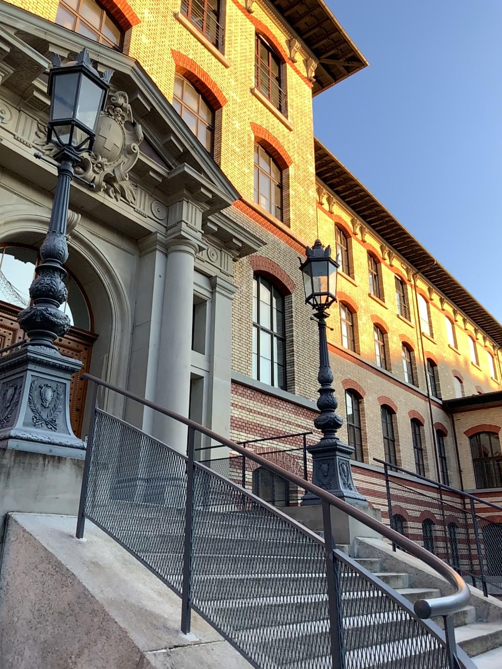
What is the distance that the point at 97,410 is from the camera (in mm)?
3676

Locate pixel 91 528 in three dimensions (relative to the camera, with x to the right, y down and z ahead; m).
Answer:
(-0.99, 1.25, 3.46)

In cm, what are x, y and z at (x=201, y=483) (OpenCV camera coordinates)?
(-24, 78, 279)

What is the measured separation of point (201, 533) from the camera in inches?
107

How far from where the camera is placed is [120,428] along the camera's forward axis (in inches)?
137

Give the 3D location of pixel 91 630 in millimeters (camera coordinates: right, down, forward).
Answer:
(-753, 1438, 2641)

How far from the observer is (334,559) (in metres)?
2.04

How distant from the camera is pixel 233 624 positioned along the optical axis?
7.91ft

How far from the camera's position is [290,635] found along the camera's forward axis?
2.13 m

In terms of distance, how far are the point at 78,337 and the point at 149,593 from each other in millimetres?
2260

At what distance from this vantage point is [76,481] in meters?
3.81

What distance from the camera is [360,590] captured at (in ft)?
6.23

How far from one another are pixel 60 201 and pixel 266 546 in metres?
3.55

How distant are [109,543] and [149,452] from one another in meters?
0.64

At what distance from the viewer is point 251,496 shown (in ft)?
8.17
